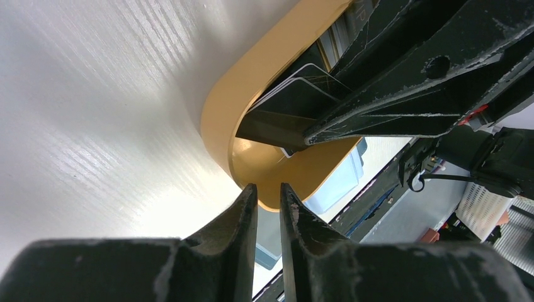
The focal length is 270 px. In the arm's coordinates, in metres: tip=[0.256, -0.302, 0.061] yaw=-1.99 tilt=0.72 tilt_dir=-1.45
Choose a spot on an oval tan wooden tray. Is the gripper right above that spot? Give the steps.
Oval tan wooden tray: pixel (252, 160)
Where the gripper would land: (222, 148)
Offset right in the picture ≈ 0.020 m
Offset up in the picture ≈ -0.016 m
Picture right, in the arm's axes = (cos(yaw), sin(yaw)) = (cos(-1.99), sin(-1.99)) = (-0.407, -0.913)
Picture up, in the arm's axes = (-sin(yaw), cos(yaw)) = (0.913, -0.407)
Move = offset right · picture right + offset up · picture up = 0.020 · (-0.407, -0.913) + (-0.016) · (0.913, -0.407) = (-0.023, -0.012) m
Goal = tip + move = (0.256, -0.302) + (-0.023, -0.012) = (0.233, -0.314) m
Length of the move = √((-0.023)² + (-0.012)²) = 0.026 m
Lined up (within 0.02 m)? 0.026 ≥ 0.02, so no
